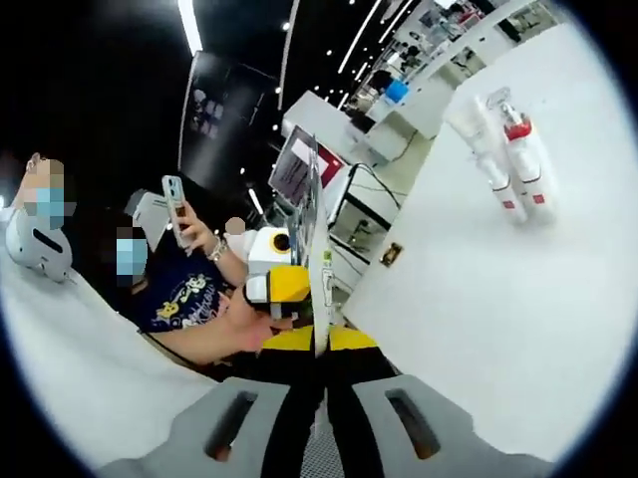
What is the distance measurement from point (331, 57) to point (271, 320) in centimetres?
543.6

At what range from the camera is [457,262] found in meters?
0.288

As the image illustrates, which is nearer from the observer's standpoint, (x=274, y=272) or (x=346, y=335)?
(x=346, y=335)

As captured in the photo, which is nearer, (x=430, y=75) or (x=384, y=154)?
(x=430, y=75)

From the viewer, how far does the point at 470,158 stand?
389 millimetres

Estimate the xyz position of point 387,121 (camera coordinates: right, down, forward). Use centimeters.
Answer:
(117.9, -200.2, 321.5)

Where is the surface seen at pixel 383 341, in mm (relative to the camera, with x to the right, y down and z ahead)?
(113, 192, 333)

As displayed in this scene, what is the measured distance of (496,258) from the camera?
21.5 cm

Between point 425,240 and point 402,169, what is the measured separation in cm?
298.4

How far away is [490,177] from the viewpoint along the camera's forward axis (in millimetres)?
180

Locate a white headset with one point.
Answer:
(35, 249)

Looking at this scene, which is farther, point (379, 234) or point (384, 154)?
point (384, 154)

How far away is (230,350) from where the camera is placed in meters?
0.242

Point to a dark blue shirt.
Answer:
[184, 299]

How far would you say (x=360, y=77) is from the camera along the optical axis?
436.2cm

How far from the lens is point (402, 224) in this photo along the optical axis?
0.543m

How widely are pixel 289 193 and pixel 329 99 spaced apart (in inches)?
201.42

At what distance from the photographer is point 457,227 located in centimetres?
33.2

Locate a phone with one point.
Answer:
(174, 204)

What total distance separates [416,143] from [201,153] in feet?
11.060
